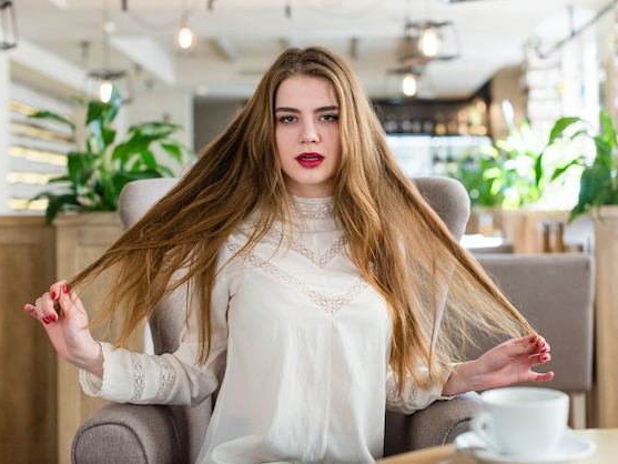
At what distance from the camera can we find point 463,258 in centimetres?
174

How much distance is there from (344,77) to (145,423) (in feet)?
2.35

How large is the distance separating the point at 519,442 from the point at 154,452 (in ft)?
2.94

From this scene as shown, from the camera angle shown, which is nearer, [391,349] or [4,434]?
[391,349]

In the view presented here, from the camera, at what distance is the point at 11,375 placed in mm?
3574

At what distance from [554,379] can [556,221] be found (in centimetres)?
160

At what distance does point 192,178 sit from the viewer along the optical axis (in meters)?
1.86

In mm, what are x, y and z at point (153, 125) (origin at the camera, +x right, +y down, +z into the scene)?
(-570, -389, 3507)

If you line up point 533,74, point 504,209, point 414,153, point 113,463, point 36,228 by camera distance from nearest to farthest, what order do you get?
point 113,463
point 36,228
point 504,209
point 533,74
point 414,153

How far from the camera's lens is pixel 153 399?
1.70 m

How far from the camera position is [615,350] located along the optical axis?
373 centimetres

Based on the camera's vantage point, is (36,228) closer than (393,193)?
No

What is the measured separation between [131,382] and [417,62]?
21.4ft

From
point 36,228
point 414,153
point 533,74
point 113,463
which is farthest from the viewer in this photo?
point 414,153

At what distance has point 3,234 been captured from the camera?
11.5 feet

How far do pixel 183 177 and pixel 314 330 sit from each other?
45cm

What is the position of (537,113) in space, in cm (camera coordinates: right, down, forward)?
(286, -148, 1196)

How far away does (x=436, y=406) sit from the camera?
169cm

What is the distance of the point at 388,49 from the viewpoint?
13.9 meters

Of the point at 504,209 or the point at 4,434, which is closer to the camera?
the point at 4,434

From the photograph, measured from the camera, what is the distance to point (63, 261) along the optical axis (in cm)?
334

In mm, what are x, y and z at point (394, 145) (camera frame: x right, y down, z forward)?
(1554, -1564, 17393)

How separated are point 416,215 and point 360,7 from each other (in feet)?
25.9
